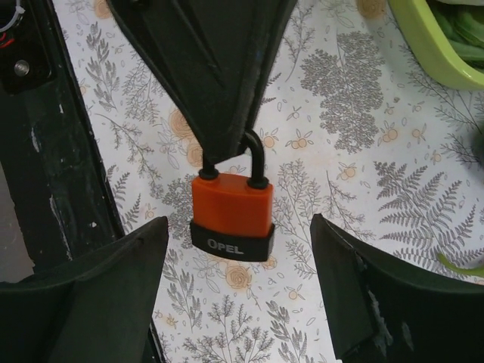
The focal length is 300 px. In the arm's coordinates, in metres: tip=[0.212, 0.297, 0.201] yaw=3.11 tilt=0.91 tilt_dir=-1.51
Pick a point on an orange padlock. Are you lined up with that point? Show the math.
Orange padlock: pixel (231, 216)
Spot straight below the gripper: (239, 223)
Offset right in the image ≈ -0.003 m
Offset up in the image ≈ 0.004 m
Image right, in the arm's axes = (cos(yaw), sin(yaw)) = (cos(3.11), sin(3.11)) = (-1.000, 0.032)
Image up, in the arm's axes = (-sin(yaw), cos(yaw)) = (-0.032, -1.000)
Move = offset right × image right + offset up × image up = -0.003 × (-1.000, 0.032) + 0.004 × (-0.032, -1.000) = (0.003, -0.004) m
New position = tip + move = (0.212, 0.297) + (0.003, -0.004) = (0.215, 0.293) m
Distance to move = √(0.003² + (-0.004)²) = 0.005 m
Lined up (within 0.02 m)? 0.005 < 0.02, so yes
